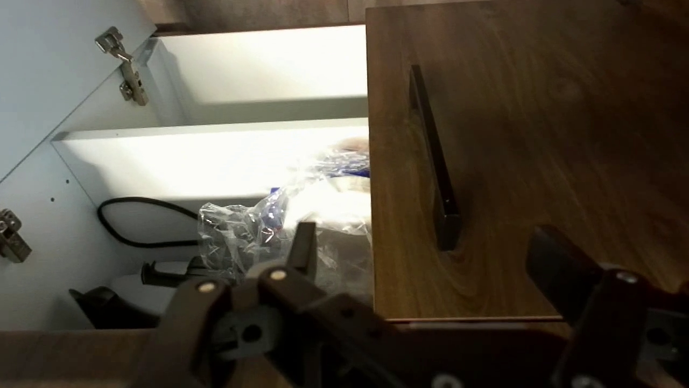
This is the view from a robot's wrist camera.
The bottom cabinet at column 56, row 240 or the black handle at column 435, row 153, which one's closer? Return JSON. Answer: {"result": "black handle"}
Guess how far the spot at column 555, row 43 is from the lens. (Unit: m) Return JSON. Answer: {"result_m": 0.505}
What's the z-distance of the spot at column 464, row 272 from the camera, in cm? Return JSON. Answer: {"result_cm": 25.4}
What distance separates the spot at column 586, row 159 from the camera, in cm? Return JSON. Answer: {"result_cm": 33.1}
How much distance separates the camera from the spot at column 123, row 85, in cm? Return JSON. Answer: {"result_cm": 59.5}
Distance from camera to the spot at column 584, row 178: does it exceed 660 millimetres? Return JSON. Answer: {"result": false}
